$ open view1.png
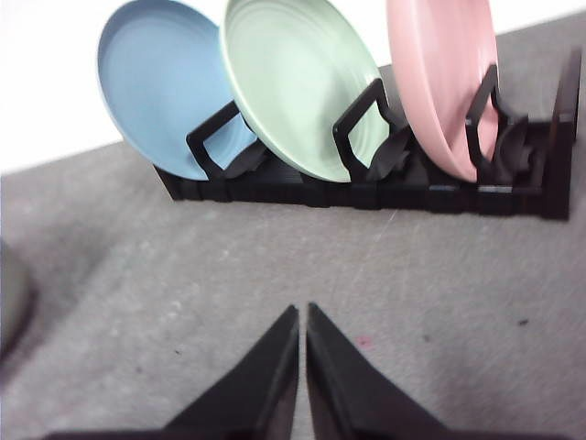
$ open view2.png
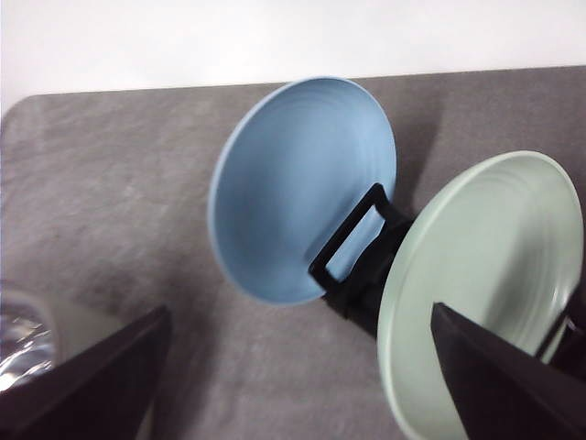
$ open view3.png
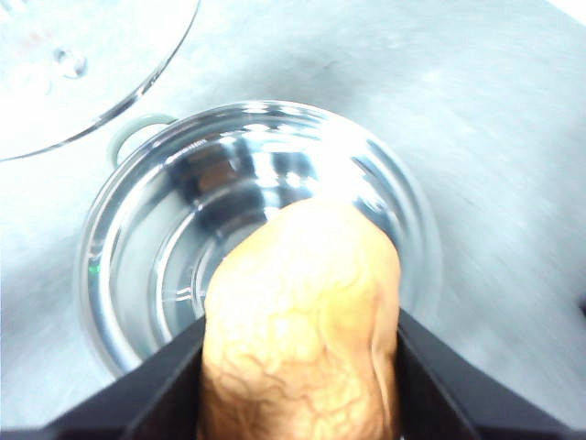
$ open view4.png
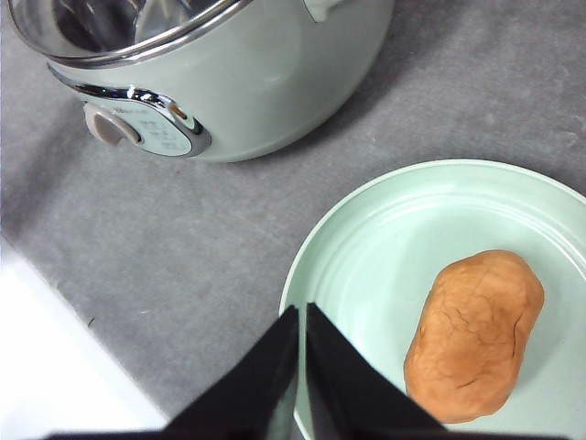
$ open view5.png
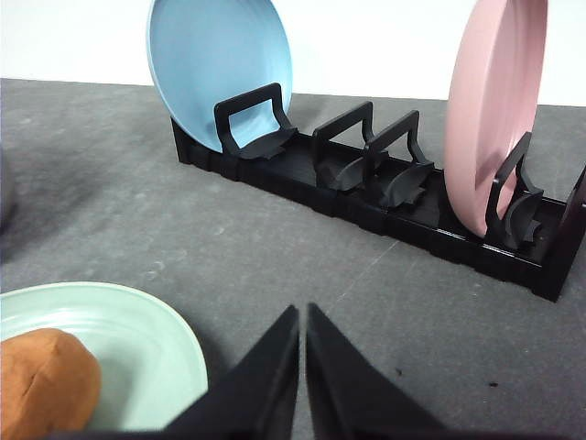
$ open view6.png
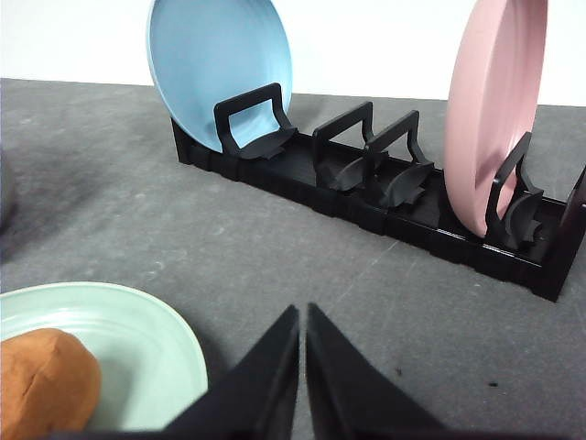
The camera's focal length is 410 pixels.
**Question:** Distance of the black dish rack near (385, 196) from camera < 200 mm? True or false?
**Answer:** false

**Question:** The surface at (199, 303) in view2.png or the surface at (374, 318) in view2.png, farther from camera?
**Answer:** surface at (199, 303) in view2.png

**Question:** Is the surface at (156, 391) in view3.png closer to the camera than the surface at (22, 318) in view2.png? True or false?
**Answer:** true

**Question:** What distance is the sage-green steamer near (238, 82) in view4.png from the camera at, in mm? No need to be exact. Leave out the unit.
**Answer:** 237

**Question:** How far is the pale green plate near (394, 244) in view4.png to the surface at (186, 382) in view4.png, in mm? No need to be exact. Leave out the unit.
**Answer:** 175

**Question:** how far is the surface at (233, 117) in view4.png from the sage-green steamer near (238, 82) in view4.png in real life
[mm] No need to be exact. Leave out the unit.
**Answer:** 27

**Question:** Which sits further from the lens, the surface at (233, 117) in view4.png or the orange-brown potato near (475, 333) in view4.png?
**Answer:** surface at (233, 117) in view4.png

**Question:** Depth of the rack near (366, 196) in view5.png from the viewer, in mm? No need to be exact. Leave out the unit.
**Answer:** 365

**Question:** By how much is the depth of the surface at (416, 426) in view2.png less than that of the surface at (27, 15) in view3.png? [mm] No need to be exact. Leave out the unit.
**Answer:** 324

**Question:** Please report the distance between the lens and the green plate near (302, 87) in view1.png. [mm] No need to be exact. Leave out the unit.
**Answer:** 396

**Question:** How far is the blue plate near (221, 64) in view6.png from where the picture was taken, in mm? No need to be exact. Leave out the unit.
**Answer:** 471

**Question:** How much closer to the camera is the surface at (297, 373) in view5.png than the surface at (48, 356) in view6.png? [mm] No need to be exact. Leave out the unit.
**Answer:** 86

